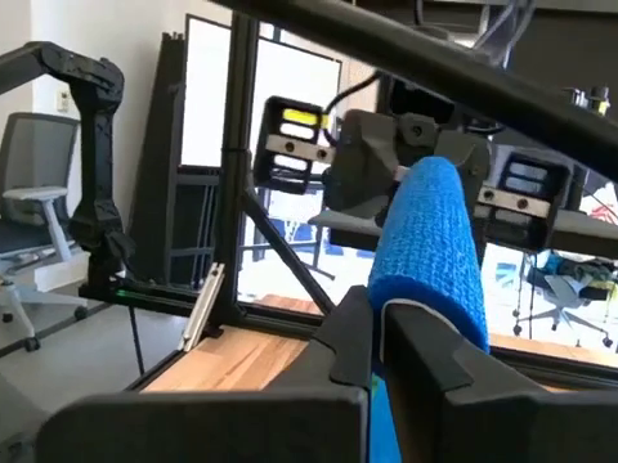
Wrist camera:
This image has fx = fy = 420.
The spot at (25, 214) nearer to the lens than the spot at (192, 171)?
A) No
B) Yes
B
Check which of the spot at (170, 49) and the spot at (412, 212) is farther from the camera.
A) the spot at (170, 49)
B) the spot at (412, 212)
A
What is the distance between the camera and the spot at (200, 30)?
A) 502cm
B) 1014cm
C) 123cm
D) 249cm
D
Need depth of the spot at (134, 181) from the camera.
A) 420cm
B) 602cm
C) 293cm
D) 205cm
C
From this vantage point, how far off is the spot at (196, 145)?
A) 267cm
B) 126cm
A
